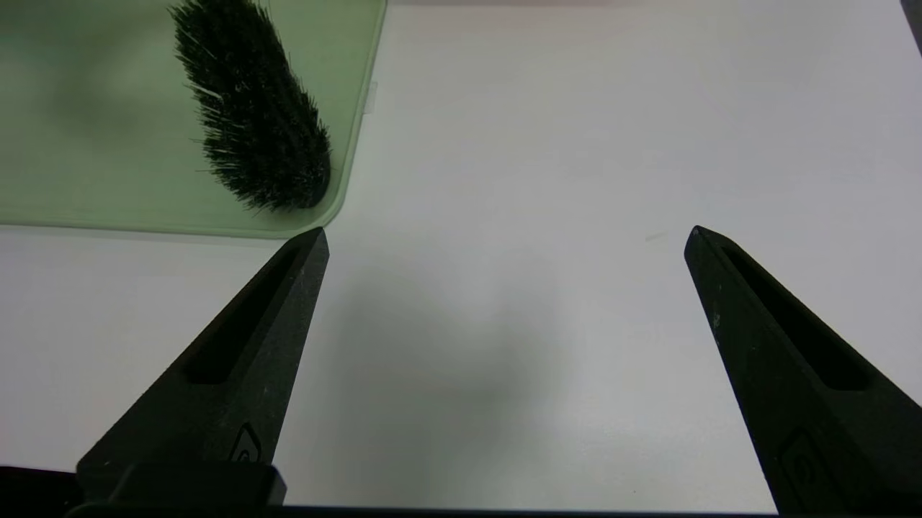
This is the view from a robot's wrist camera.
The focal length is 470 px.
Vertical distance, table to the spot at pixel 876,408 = 0.199 metres
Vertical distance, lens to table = 0.270 metres
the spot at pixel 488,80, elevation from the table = 0.000 metres
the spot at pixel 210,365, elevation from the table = 0.193 metres
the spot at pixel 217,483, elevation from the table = 0.210 metres
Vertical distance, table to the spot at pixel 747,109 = 0.000 metres
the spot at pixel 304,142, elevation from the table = 0.059 metres
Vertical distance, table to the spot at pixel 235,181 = 0.061 metres
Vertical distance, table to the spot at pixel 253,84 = 0.077 metres
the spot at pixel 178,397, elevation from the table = 0.201 metres
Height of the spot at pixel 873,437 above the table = 0.201 metres
